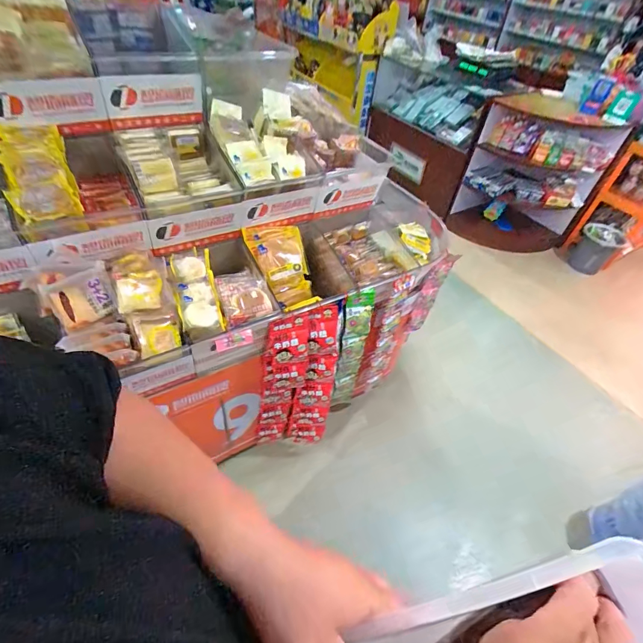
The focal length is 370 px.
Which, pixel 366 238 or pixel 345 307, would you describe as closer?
pixel 345 307

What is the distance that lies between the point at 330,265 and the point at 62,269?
0.739 meters

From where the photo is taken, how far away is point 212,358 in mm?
965

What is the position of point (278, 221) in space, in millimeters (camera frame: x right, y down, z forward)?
(-127, -295, 1102)

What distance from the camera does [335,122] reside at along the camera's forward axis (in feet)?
4.353

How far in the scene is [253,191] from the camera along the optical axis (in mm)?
968

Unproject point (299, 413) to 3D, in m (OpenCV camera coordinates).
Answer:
(-0.077, 0.326, 1.311)

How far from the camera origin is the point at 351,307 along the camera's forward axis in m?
1.082

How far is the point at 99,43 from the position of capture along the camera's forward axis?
0.991 meters

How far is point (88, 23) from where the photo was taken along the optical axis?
1002 millimetres

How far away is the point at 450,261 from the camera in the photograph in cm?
128.0

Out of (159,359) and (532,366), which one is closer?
(159,359)

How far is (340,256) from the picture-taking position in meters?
1.231

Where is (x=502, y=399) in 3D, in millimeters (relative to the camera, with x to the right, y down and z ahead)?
(1014, 437, 2087)

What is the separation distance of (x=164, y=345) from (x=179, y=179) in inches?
16.88

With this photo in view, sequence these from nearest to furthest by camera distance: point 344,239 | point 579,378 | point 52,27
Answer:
point 52,27 → point 344,239 → point 579,378

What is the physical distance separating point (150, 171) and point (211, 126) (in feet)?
0.731

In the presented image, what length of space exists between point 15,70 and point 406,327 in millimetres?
1283

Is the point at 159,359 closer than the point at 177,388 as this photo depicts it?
Yes

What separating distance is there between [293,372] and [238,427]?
0.347m

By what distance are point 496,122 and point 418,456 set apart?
7.082ft

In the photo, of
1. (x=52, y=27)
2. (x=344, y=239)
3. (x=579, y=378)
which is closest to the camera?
(x=52, y=27)

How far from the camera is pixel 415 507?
6.486 feet
